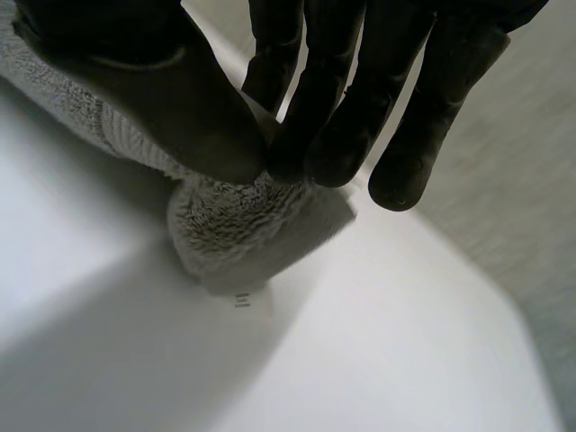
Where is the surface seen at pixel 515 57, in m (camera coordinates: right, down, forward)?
(0.320, -0.217, 0.488)

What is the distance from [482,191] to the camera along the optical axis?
21.86 inches

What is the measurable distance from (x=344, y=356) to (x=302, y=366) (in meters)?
0.041

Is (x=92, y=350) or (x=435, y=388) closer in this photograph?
(x=92, y=350)

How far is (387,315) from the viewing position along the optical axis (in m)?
0.309

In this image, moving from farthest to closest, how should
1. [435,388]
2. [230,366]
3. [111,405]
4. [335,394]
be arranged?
[435,388] > [335,394] > [230,366] > [111,405]

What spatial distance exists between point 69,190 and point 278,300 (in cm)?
14.3

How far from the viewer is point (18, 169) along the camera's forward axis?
0.184 meters

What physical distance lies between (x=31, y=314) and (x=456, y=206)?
1.908ft

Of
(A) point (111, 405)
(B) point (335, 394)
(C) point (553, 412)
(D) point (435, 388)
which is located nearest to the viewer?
(A) point (111, 405)

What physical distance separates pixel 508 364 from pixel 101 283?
42.6 centimetres

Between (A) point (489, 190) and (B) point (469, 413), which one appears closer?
(B) point (469, 413)

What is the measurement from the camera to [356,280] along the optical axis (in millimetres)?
319

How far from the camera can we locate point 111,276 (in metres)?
0.176

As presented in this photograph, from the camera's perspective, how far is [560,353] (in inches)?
22.82

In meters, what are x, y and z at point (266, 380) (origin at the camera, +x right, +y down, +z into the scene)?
(-0.010, 0.090, 0.190)

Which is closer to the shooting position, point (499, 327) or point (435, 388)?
point (435, 388)

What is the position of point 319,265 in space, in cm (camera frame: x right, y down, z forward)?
(2.9, 4.4, 30.1)

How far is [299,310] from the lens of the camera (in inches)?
9.63

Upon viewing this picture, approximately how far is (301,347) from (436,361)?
0.499 ft

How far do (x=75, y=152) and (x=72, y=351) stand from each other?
0.124m

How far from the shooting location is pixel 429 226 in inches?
23.60

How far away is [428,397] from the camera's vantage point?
26.4 cm
